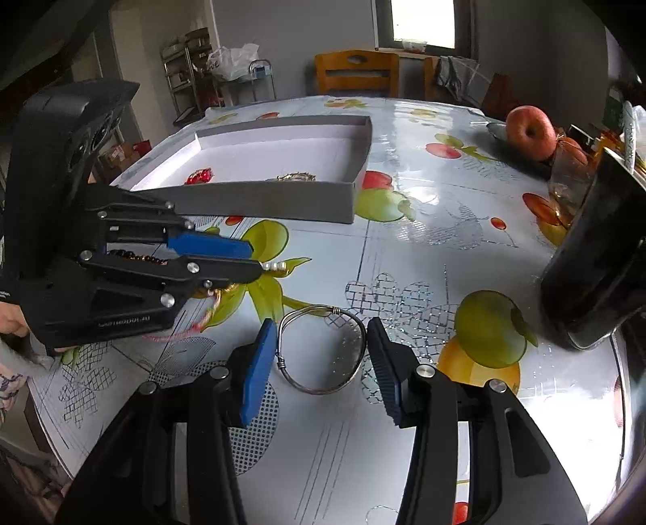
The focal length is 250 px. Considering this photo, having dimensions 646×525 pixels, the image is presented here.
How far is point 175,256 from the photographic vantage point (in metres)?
0.194

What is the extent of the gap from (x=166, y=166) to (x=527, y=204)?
487 mm

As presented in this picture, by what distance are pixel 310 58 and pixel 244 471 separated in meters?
1.519

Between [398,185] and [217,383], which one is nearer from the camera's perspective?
[217,383]

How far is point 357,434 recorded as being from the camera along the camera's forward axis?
97 millimetres

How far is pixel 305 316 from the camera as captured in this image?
0.474 ft

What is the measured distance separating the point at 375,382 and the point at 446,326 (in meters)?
0.053

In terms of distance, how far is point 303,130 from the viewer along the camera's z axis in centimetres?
32.0

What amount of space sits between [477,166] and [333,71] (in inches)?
45.35

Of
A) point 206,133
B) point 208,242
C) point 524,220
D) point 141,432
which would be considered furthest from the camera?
point 206,133

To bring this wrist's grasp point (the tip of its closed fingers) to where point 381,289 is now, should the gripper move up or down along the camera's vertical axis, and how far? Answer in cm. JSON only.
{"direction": "up", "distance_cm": 2.1}

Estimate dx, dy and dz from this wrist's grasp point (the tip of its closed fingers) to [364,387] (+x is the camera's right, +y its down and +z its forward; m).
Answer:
(0.022, 0.025, -0.016)

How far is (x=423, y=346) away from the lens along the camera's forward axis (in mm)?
123

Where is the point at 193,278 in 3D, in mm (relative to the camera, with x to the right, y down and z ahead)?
(-66, 7, 119)

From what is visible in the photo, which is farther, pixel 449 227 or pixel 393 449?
pixel 449 227

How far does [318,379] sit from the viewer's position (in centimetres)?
11.8

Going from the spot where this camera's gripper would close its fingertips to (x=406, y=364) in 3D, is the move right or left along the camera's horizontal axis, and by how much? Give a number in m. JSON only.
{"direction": "right", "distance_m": 0.031}

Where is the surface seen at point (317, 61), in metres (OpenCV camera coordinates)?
(-0.009, -1.017, 0.932)

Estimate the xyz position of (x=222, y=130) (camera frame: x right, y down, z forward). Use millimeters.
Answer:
(-158, -220, 342)

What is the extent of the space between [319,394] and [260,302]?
70 millimetres

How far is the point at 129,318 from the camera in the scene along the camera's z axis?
0.080 m

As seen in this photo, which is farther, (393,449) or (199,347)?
(199,347)

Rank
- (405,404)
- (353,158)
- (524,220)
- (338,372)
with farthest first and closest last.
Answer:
(353,158) > (524,220) > (338,372) > (405,404)

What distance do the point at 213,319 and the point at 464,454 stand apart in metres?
0.166

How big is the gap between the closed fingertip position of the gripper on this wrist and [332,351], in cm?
1.1

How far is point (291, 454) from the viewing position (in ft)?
0.303

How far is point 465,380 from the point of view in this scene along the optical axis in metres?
0.106
